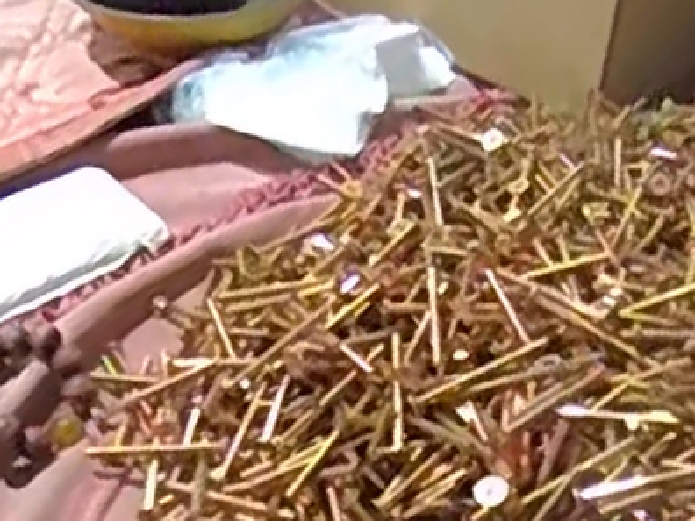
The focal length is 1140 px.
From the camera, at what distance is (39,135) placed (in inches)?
29.59

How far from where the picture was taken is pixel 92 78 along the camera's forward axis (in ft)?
2.72

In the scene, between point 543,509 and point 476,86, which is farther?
point 476,86

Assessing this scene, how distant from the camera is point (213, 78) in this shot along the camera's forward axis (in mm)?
788

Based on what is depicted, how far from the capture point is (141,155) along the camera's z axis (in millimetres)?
760

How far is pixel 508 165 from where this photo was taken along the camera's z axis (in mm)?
679

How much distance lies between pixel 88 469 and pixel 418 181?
243 millimetres

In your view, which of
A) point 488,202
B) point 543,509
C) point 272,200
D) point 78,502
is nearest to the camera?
point 543,509

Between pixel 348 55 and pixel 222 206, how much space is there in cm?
15.5

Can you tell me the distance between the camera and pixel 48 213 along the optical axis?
68.6 centimetres

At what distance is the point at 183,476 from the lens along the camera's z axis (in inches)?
21.90

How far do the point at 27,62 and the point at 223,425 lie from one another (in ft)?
1.34

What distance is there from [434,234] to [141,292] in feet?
0.57

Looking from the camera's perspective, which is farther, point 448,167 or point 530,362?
point 448,167

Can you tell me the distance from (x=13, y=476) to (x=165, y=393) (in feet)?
0.28

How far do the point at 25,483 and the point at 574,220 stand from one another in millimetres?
324

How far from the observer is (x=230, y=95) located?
79.0 centimetres

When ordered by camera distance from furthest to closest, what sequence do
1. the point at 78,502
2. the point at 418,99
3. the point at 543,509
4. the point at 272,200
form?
the point at 418,99, the point at 272,200, the point at 78,502, the point at 543,509

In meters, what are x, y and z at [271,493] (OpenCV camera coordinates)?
(-0.036, 0.109, 0.531)

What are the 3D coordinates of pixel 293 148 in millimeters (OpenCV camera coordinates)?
(-37, -77, 780)

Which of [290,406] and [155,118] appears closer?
[290,406]

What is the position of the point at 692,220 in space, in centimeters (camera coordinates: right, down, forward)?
(19.9, -2.3, 65.9)

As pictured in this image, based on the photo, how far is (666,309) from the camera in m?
0.54
